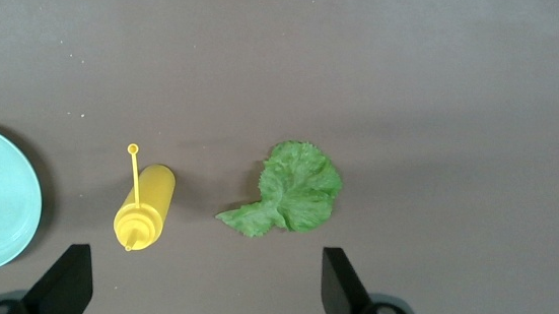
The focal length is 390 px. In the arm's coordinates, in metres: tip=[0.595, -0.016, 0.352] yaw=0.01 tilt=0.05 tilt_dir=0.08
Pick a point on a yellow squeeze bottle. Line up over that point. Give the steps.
Yellow squeeze bottle: pixel (138, 225)
Where the gripper would land: (213, 127)
Error right in the image ≈ -0.072 m
Error up in the image ≈ -0.069 m
Image right, in the arm's axes = (cos(yaw), sin(yaw)) = (cos(0.01), sin(0.01)) = (1.000, 0.010)
Image up, in the arm's axes = (-sin(yaw), cos(yaw)) = (-0.010, 1.000)
Move = error right × image right + error up × image up = -0.072 × (1.000, 0.010) + (-0.069) × (-0.010, 1.000) = (-0.071, -0.070) m
Target = tip + move = (0.595, -0.016) + (-0.071, -0.070) = (0.524, -0.086) m
Distance to move = √((-0.071)² + (-0.070)²) = 0.100 m
Lined up already (within 0.02 m)? 0.100 ≥ 0.02, so no
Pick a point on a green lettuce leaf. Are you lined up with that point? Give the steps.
Green lettuce leaf: pixel (300, 184)
Where the gripper would land: (213, 127)
Error right in the image ≈ 0.114 m
Error up in the image ≈ -0.077 m
Image right, in the arm's axes = (cos(yaw), sin(yaw)) = (cos(0.01), sin(0.01)) = (1.000, 0.010)
Image up, in the arm's axes = (-sin(yaw), cos(yaw)) = (-0.010, 1.000)
Move = error right × image right + error up × image up = 0.114 × (1.000, 0.010) + (-0.077) × (-0.010, 1.000) = (0.115, -0.076) m
Target = tip + move = (0.595, -0.016) + (0.115, -0.076) = (0.710, -0.092) m
Distance to move = √(0.115² + (-0.076)²) = 0.138 m
Lined up (within 0.02 m)? 0.138 ≥ 0.02, so no
